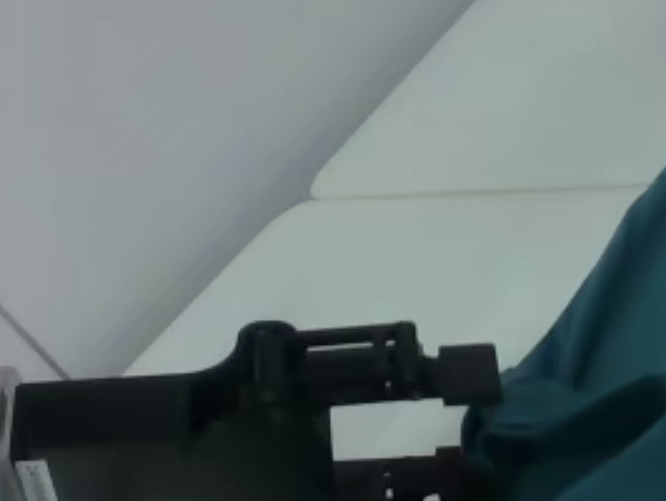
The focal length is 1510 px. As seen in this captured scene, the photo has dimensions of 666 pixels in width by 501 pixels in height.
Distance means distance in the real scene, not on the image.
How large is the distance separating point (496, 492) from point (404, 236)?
0.286m

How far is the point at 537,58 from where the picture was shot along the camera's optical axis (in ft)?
2.841

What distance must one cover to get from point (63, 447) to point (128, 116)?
1.559 feet

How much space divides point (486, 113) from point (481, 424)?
346mm

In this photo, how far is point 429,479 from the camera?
51.8cm

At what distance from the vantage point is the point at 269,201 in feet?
3.253

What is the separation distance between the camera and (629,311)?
0.580 metres

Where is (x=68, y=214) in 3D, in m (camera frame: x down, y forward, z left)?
(-0.022, 0.929, 0.159)

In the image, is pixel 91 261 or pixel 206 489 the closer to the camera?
pixel 206 489

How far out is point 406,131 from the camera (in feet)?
2.997

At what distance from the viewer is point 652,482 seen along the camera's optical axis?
17.93 inches

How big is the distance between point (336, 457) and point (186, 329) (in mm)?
267

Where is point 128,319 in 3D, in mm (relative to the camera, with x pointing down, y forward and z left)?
(43, 954, 127)

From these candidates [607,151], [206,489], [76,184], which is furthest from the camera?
[76,184]

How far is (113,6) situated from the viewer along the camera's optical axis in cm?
93.1

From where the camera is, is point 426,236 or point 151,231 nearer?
point 426,236

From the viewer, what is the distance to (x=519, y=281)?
66.9cm

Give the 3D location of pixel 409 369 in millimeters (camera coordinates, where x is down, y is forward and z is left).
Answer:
(39, 499, -25)

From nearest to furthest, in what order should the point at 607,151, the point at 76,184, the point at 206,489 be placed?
1. the point at 206,489
2. the point at 607,151
3. the point at 76,184

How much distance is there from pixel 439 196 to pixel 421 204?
0.013m

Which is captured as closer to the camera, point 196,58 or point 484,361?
point 484,361

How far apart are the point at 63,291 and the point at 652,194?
427mm

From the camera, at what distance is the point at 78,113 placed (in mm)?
927
